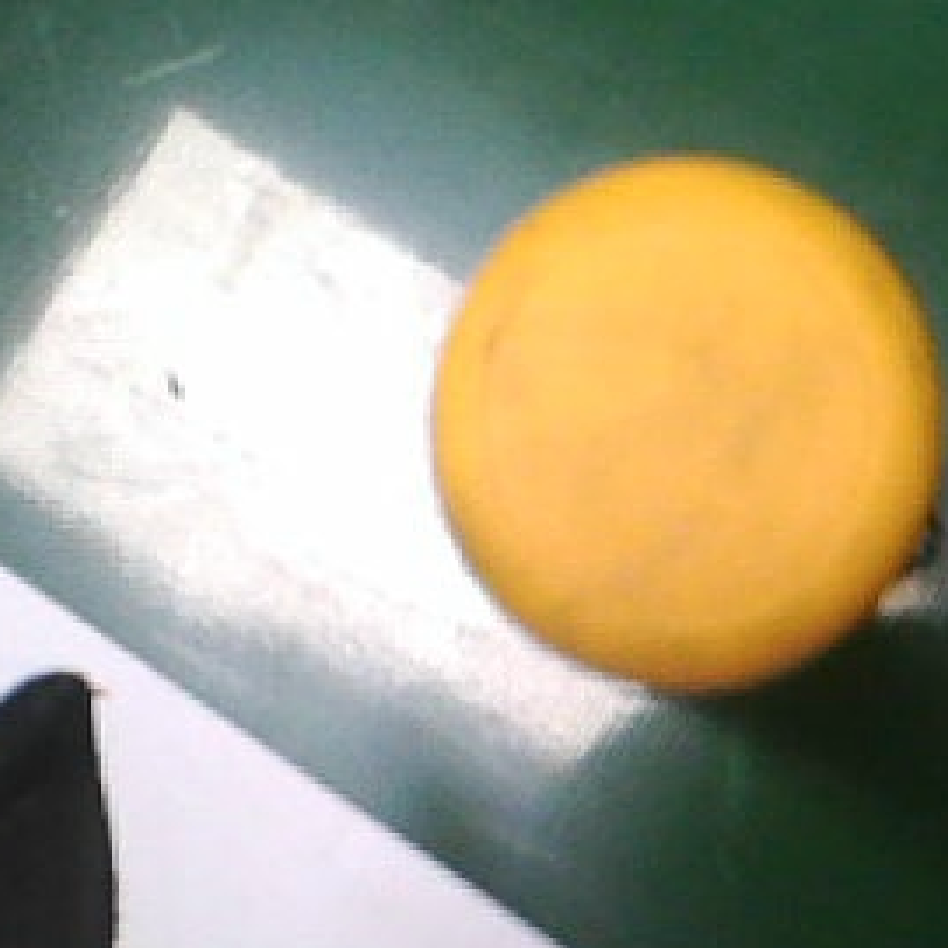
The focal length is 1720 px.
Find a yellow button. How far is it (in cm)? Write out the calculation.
Location: (690, 397)
Endpoints: (687, 159), (687, 690)
Size in pixels = 690 − 159 = 531 px
Physical size ≈ 3.7 cm
Distance from the camera = focal length × physical size / size in pixels = 1720 × 3.7 / 531 = 12.0 cm
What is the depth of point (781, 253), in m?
0.117
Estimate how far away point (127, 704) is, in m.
0.272
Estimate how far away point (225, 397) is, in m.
0.205
